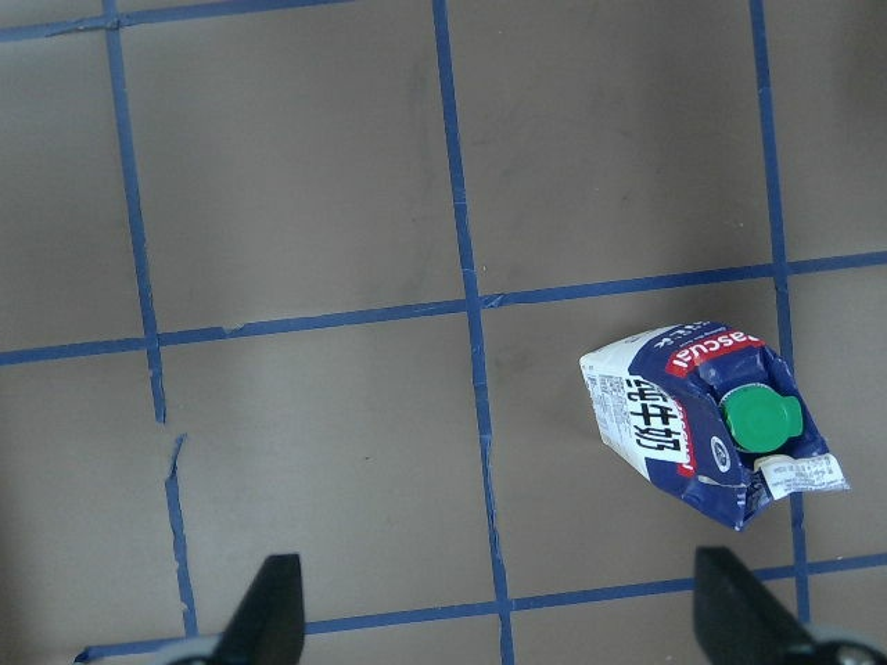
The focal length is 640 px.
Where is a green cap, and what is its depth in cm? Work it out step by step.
Pixel: (765, 419)
Edges: (729, 428), (799, 404)
Span in the image = √((799 - 729)² + (428 - 404)²) = 74 px
Physical span ≈ 3.4 cm
Distance = focal length × physical span / span in the image = 640 × 3.4 / 74 = 29.4 cm
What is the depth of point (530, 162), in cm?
47.6
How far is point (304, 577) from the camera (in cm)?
49.4
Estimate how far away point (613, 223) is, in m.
0.48
